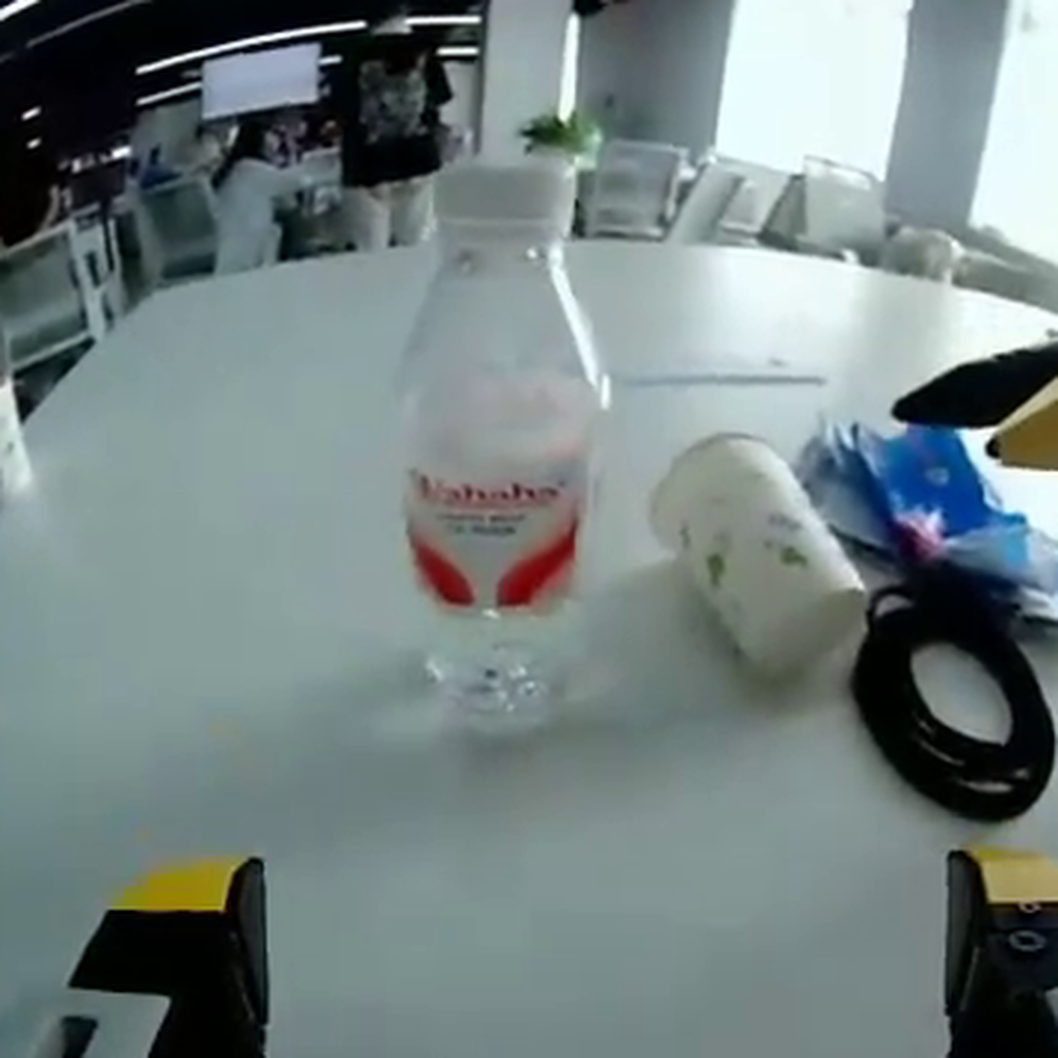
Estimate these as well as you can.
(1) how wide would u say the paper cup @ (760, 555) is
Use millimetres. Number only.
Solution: 57
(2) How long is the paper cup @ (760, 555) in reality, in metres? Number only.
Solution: 0.099
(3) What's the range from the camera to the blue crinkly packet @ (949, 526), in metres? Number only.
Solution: 0.291
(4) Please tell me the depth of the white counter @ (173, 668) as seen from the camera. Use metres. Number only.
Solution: 0.224
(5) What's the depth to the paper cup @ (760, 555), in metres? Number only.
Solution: 0.222
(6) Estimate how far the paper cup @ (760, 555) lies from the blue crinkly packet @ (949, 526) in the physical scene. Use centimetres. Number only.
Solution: 14.8
